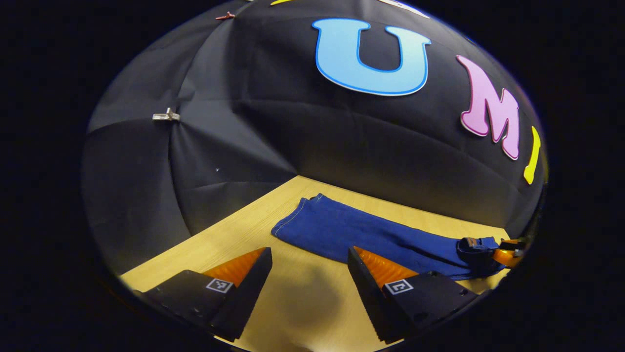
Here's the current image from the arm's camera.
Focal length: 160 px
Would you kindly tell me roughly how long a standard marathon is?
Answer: About 42 kilometres
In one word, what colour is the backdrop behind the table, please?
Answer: Black
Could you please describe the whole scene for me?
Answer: A wide, rounded view shows a two-jawed gripper with orange pads reaching over a light tabletop where a piece of dark blue fabric is lying. Behind the table hangs a black backdrop decorated with large, colourful letters. At the right side, something black and orange is near the end of the fabric.
What's the distance to point (x=267, y=210) from the camera position?
Answer: It's about 37.0cm away.
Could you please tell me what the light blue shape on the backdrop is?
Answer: It is a large letter U.
